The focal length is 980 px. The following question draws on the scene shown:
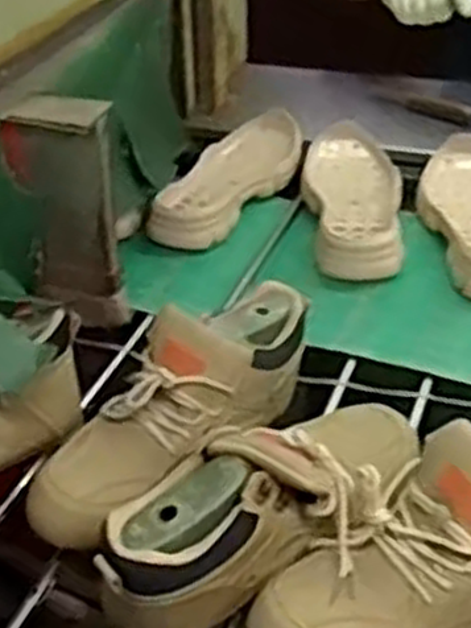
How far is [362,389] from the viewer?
0.899m

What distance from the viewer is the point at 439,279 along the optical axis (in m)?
1.035

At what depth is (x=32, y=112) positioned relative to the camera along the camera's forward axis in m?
0.834

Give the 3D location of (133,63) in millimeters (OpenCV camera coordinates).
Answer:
(-115, -282, 1087)

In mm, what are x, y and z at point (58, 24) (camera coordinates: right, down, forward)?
(-174, -285, 939)

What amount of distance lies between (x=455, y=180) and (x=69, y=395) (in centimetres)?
55.6

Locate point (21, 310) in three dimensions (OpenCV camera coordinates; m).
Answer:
(-0.182, -0.003, 0.822)

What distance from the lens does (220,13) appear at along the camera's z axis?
1270 mm

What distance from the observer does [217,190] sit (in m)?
1.135

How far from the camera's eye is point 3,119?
33.50 inches

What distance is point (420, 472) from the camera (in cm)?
66.4

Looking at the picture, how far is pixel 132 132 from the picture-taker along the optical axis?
3.633ft

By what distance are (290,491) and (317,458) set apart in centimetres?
2.9

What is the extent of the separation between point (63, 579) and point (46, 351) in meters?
0.289

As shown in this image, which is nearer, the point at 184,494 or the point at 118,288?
the point at 184,494

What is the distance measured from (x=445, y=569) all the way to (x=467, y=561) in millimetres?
15

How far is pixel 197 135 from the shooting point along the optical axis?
1.266m

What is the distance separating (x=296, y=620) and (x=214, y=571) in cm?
5.8

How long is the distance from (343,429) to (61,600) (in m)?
0.372
